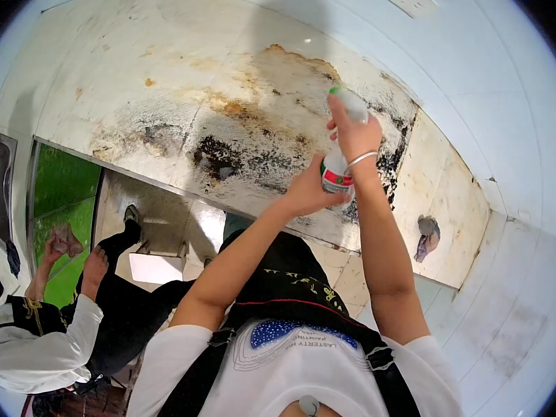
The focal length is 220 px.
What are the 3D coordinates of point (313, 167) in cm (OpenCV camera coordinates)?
(6.1, -7.2, 36.9)

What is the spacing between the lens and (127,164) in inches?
17.47

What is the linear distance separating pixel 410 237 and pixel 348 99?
0.647 meters

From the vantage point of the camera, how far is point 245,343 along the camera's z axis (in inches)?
8.56

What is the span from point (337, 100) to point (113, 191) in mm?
1406

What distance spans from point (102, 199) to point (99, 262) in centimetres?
91.7

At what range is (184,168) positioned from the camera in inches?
19.16

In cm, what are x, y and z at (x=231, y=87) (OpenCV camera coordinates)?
(-11.4, -30.4, 46.5)

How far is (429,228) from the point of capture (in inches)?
26.62

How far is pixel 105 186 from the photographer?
1.070 metres

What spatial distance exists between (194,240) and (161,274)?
353 millimetres

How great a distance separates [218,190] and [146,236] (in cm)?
102.4

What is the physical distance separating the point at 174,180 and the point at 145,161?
0.095 meters

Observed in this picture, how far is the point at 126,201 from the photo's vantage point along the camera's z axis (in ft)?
3.613

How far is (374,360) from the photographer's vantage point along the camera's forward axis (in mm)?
184

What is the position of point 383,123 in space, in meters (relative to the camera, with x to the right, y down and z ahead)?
(0.329, -0.269, 0.578)

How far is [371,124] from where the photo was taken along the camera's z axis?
272 mm

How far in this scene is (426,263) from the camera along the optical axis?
777mm
